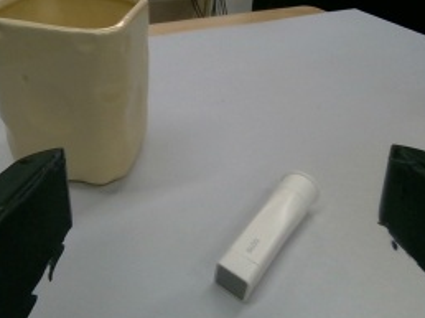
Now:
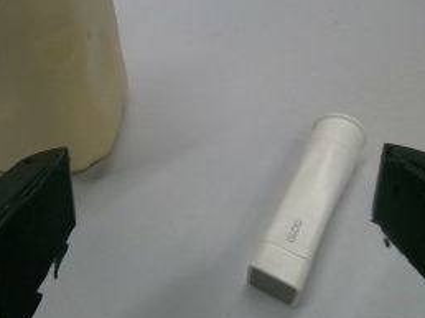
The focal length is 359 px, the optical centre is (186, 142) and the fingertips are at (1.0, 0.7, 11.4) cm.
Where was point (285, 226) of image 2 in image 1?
[246, 241]
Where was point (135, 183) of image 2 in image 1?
[141, 201]
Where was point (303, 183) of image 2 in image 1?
[266, 215]
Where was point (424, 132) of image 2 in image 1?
[367, 199]
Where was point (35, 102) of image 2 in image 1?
[85, 126]
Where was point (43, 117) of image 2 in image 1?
[87, 138]
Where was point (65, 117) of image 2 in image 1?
[102, 140]
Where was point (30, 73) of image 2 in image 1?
[88, 106]
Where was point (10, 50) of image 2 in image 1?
[80, 89]
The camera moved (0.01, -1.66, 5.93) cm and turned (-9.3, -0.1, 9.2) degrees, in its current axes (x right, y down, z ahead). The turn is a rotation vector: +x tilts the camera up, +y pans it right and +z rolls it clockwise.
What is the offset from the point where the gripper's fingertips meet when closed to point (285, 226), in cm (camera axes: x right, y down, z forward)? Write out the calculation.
In image 1: (246, 241)
Lens distortion: small
Without the rotation = (246, 241) rotated by (9.3, 0.1, -9.2) degrees = (255, 170)
Shift in y = 170 − 226 = -56 px
Pixels from centre = 170 − 142 = 28 px
Depth = (focal length × move down − pixels from centre × move ahead) ÷ shift = (359 × (-1.66) − 28 × 5.93) ÷ (-56) = (-595.94 − 166.04) ÷ (-56) = -761.98 ÷ (-56) = 13.6 cm
Right of the camera = (x − centre x) × depth ÷ focal length = (285 − 186) × 13.6 ÷ 359 = 3.8 cm
Down from the camera = (y − centre y) × depth ÷ focal length = (226 − 142) × 13.6 ÷ 359 = 3.2 cm
From the fingertips = (right, down, depth) − fingertips = (3.8, 3.2, 13.6) − (1.0, 0.7, 11.4) = (2.8, 2.5, 2.2) cm
Would closing now pinch that exact spot? no
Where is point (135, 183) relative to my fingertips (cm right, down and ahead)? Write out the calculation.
In image 1: (141, 201)
Lens distortion: small
Without the rotation = (141, 201) rotated by (9.3, 0.1, -9.2) degrees = (148, 149)
Shift in y = 149 − 183 = -34 px
Pixels from centre = 149 − 142 = 7 px
Depth = (focal length × move down − pixels from centre × move ahead) ÷ shift = (359 × (-1.66) − 7 × 5.93) ÷ (-34) = (-595.94 − 41.51) ÷ (-34) = -637.45 ÷ (-34) = 18.7 cm
Right of the camera = (x − centre x) × depth ÷ focal length = (135 − 186) × 18.7 ÷ 359 = -2.7 cm
Down from the camera = (y − centre y) × depth ÷ focal length = (183 − 142) × 18.7 ÷ 359 = 2.1 cm
From the fingertips = (right, down, depth) − fingertips = (-2.7, 2.1, 18.7) − (1.0, 0.7, 11.4) = (-3.7, 1.4, 7.3) cm
Would closing now pinch that exact spot? no
